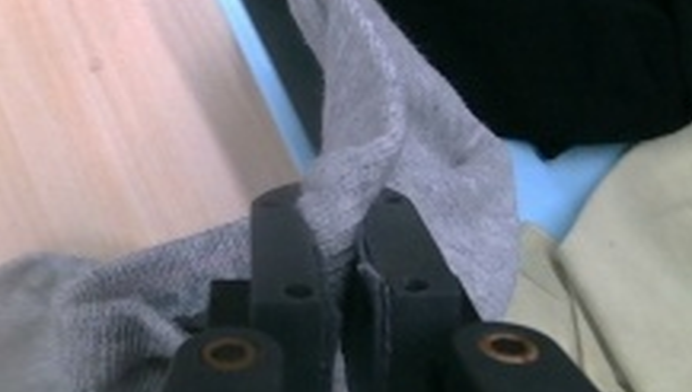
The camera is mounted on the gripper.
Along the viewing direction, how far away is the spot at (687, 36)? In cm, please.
Depth: 26.6 cm.
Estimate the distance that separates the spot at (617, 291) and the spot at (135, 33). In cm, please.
roughly 20.9 cm
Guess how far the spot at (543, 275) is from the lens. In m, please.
0.261 m or so.
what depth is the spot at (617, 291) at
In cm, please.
Roughly 25.3 cm from the viewpoint.
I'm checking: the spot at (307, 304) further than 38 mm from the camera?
yes
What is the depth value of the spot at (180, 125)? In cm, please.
The camera is 27.4 cm from the spot at (180, 125).
